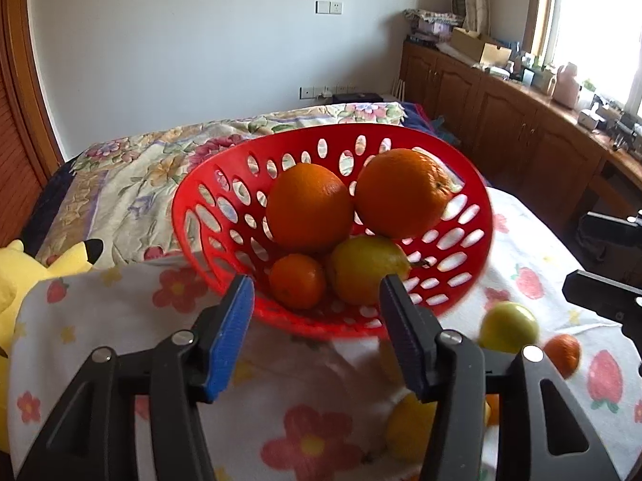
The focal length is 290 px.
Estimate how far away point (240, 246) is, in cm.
23.8
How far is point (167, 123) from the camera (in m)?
1.682
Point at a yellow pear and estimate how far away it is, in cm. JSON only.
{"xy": [365, 269], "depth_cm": 20.5}
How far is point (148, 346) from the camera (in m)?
0.192
